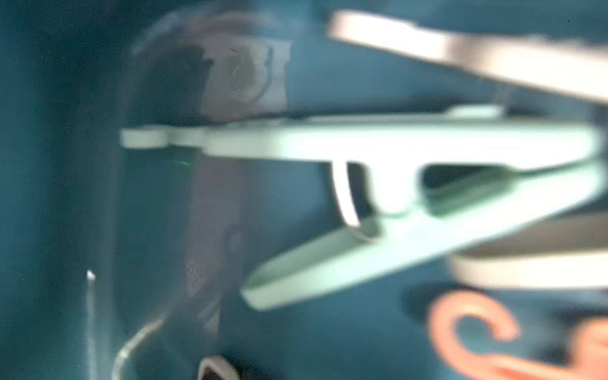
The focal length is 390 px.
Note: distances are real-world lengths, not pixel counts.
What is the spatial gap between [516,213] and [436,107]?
2.1 cm

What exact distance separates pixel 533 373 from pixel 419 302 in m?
0.021

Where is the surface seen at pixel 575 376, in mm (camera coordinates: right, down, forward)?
(46, 30, 79)

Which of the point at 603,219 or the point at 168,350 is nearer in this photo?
the point at 603,219

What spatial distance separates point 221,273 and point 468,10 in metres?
0.072

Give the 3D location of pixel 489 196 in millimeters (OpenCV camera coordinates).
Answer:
(31, 1, 75)

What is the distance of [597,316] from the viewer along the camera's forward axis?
7.9cm

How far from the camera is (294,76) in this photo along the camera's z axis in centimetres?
8.3

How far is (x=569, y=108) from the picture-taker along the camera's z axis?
0.072 metres

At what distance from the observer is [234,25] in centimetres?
8.4

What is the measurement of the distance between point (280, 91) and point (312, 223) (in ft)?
0.090

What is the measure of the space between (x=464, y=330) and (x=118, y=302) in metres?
0.084

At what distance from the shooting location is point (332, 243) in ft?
0.279

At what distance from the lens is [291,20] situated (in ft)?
0.268

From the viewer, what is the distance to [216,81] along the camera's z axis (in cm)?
8.6

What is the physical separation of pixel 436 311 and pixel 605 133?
39mm

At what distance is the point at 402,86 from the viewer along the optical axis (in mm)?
79

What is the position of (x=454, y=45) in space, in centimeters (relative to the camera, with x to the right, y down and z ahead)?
(2.5, -2.3, 7.2)

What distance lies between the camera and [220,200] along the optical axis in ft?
0.296

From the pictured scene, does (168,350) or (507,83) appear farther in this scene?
(168,350)
